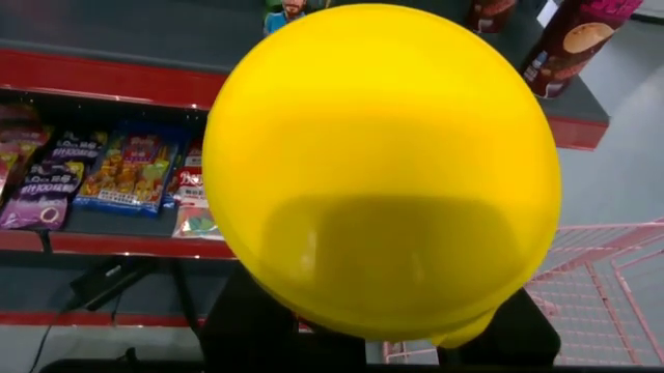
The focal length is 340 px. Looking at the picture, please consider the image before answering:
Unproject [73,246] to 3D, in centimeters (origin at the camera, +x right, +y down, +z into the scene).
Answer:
(-52.2, 11.3, 68.8)

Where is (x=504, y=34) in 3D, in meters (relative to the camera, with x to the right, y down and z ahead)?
(0.284, -0.256, 0.562)

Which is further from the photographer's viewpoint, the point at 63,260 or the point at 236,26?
the point at 63,260

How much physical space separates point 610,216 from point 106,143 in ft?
6.891

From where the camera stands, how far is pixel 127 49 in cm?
37.9

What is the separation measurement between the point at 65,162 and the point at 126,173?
0.144 m

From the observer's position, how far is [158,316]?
989 mm

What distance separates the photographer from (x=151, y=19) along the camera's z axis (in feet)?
1.406

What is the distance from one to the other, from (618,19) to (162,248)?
80.3cm

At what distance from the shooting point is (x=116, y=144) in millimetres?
767

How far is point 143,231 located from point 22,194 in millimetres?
254

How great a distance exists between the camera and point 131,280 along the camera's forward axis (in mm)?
1009

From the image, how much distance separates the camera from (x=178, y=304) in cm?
101.3

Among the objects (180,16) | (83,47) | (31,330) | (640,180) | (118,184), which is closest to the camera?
(83,47)

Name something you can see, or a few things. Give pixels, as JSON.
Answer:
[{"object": "yellow-lidded chip can", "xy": [383, 170]}]

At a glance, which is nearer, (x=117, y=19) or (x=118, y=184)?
(x=117, y=19)

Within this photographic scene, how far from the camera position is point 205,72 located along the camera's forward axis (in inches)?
14.92

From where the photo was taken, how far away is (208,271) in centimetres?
107.2
